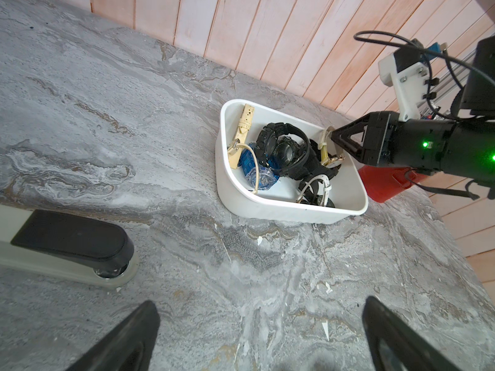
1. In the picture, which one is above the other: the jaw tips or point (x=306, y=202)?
point (x=306, y=202)
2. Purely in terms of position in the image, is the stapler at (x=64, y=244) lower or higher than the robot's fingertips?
higher
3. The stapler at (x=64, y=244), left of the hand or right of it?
left
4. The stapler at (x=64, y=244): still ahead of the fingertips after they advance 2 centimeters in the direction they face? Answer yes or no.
yes
